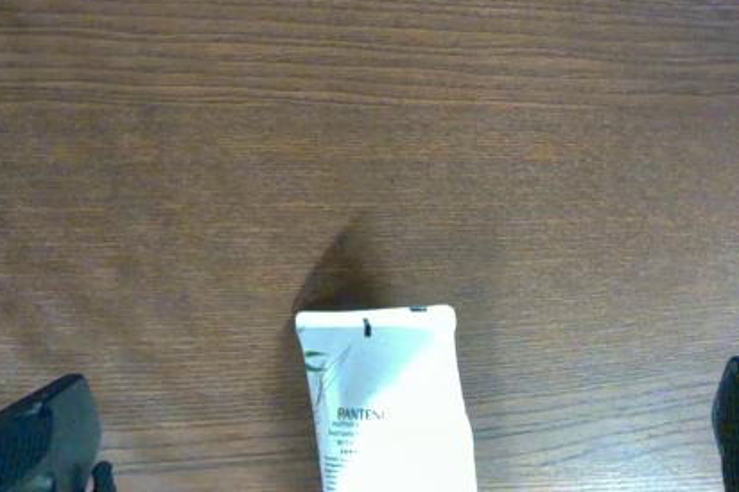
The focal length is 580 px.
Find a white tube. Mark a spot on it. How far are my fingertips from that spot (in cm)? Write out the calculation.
Where the fingertips would meet: at (386, 405), depth ≈ 9.5 cm
White tube: at (393, 424), depth ≈ 23.0 cm
Ahead = object depth - fingertip depth = 23.0 - 9.5 = 13.5 cm
Right of the fingertips ≈ 0.1 cm
Down from the fingertips ≈ 5.6 cm
Total distance = √(ahead² + right² + down²) = √(13.5² + 0.1² + 5.6²) = 14.6 cm
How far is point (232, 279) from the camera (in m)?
0.261
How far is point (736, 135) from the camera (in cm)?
28.2
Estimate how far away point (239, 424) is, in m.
0.263
